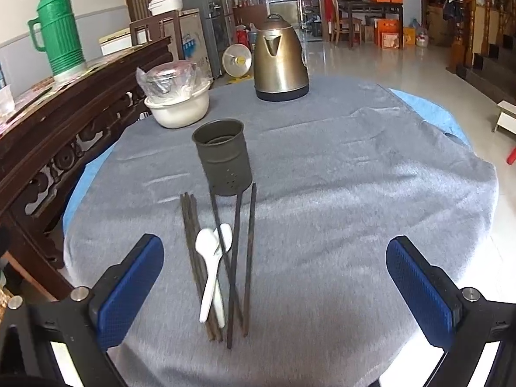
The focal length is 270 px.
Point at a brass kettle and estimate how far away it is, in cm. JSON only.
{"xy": [280, 68], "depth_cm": 67.7}
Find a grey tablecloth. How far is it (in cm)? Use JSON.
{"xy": [356, 182], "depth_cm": 40.3}
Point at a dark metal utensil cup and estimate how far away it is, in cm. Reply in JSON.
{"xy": [222, 163], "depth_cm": 39.4}
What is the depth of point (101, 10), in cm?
169.9
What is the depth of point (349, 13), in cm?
366.4
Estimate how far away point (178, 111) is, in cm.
63.2
